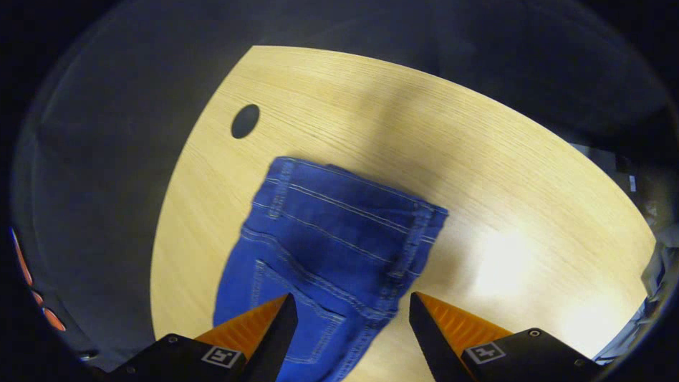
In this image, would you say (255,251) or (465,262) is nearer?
(465,262)

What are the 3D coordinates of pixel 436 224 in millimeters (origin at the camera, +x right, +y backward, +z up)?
(73, -161, -28)

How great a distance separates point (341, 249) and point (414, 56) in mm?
502

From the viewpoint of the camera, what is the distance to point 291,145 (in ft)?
0.783

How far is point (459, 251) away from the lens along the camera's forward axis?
15.3 cm

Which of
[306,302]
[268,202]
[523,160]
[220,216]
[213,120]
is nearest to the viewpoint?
[523,160]

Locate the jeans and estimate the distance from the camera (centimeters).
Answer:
(330, 248), 18.9 centimeters

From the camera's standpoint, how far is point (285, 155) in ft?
0.788

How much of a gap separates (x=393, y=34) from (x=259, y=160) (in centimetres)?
41.3

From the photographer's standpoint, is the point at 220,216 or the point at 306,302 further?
the point at 220,216

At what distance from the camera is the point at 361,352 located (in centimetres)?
15.7

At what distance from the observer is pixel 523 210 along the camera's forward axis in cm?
13.6

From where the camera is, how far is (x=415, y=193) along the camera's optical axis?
0.579 ft

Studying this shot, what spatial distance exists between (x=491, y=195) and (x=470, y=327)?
0.114 m

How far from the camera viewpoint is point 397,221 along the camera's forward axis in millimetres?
171

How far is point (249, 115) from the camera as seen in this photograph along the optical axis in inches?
11.13

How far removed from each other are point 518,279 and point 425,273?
79 mm

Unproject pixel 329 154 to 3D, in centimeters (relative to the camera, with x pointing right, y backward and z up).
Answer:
(-0.9, -21.6, 3.9)
